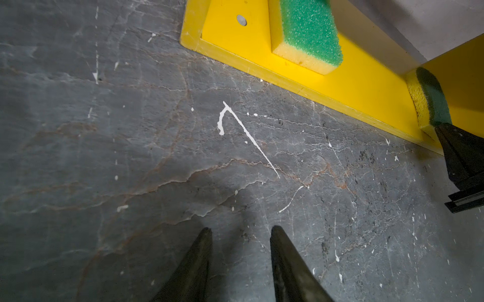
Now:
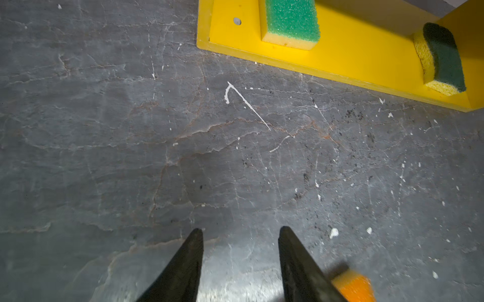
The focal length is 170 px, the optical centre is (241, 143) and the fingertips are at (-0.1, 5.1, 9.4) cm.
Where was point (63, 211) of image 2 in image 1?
out of view
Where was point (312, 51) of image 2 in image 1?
[326, 76]
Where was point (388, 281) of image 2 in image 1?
out of view
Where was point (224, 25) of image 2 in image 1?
[224, 21]
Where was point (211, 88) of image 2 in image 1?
[198, 109]
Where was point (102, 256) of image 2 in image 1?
out of view
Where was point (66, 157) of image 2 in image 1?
out of view
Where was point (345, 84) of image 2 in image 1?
[356, 120]
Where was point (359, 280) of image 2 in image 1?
out of view
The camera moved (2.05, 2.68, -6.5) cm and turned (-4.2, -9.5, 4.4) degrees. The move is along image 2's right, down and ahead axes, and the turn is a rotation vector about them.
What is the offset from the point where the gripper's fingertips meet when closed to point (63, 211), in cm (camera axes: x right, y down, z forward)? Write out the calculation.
Match in image 1: out of view, so can't triangulate
Depth: about 12.6 cm
Right of the camera: about -13.3 cm
Down from the camera: about 4.8 cm
From the fingertips = (right, down, depth) - fingertips = (-13.3, 4.8, 12.6) - (-0.1, 5.1, 9.4) = (-13.2, -0.3, 3.2) cm
If I closed now, would that point be between the fingertips? no
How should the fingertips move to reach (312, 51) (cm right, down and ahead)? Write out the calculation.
Match in image 1: (326, 76)
Lens distortion: small
Without the rotation = (326, 76) rotated by (4.2, 9.5, -4.4) degrees = (362, 44)
Disparity in x = 362 - 312 = 50 px
Pixels from centre = 362 - 241 = 121 px
Depth = (focal length * move right - pixels from centre * move ahead) / disparity = (170 * 2.05 - 121 * (-6.5)) / 50 = (348.5 - (-786.5)) / 50 = 1135 / 50 = 22.7 cm
Right of the camera: about 9.4 cm
Down from the camera: about -11.6 cm
From the fingertips = (right, down, depth) - fingertips = (9.4, -11.6, 22.7) - (-0.1, 5.1, 9.4) = (9.5, -16.7, 13.3) cm
If I closed now, would that point be between the fingertips? no
